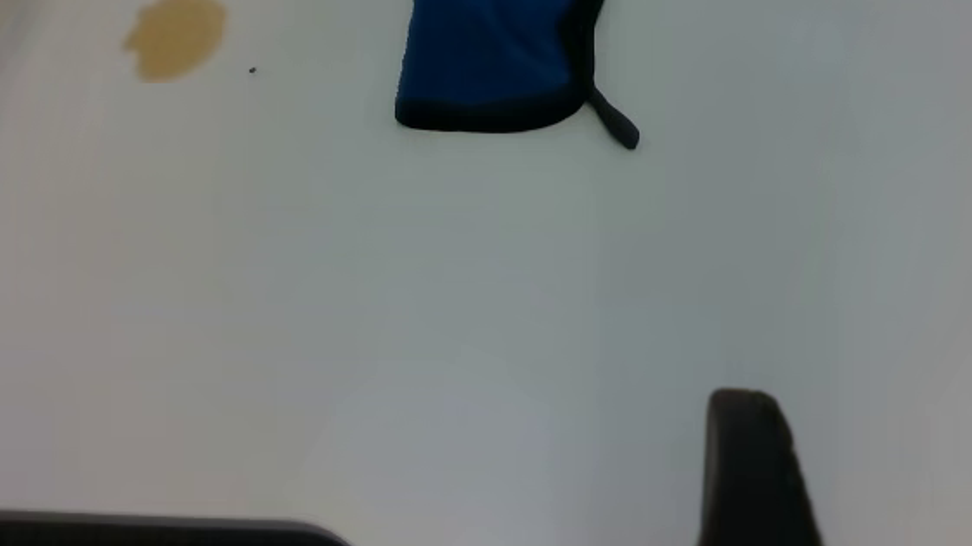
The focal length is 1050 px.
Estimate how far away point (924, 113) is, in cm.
57.0
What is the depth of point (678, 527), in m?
0.454
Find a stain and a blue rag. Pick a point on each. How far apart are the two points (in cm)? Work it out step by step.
Stain: pixel (175, 35), depth ≈ 60.1 cm
Blue rag: pixel (498, 54), depth ≈ 57.9 cm
Difference across the image ≈ 18.4 cm
Depth difference = 60.1 − 57.9 = 2.2 cm
Total distance = √(difference across the image² + depth difference²) = √(18.4² + 2.2²) = 18.5 cm
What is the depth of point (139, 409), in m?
0.484
